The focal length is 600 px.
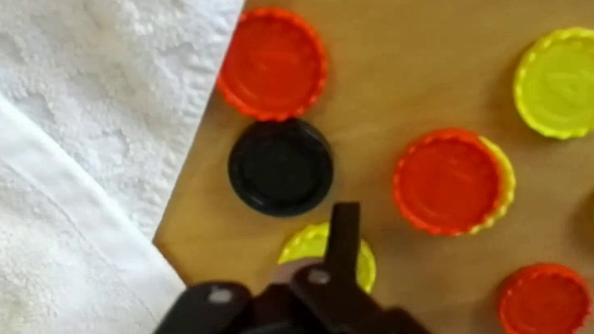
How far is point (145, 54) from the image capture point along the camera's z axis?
0.161 meters

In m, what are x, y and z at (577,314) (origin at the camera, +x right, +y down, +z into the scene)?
(0.097, 0.051, 0.197)

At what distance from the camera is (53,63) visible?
6.87 inches

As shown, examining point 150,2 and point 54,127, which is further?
point 54,127

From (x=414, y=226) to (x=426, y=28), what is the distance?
6.6 centimetres

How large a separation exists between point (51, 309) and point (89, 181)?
4.5cm

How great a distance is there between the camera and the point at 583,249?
19.1cm

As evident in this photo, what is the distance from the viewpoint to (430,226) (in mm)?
184

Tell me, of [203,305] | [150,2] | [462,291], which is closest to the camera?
[203,305]

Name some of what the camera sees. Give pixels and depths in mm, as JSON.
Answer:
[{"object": "black token", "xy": [281, 168], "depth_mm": 184}, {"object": "yellow circle", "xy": [506, 192], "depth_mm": 172}, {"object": "white cloth", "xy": [55, 64], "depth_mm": 174}, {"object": "orange circle", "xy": [448, 182], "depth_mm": 179}]

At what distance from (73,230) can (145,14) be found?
0.253 feet

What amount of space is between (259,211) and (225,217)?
1.5 cm

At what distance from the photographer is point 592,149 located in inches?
6.88

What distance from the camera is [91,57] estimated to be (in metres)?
0.170

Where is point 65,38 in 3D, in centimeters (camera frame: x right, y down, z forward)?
(-6.0, -3.4, 16.8)

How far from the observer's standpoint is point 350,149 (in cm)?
18.3

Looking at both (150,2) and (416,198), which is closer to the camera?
(150,2)

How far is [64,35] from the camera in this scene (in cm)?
16.8
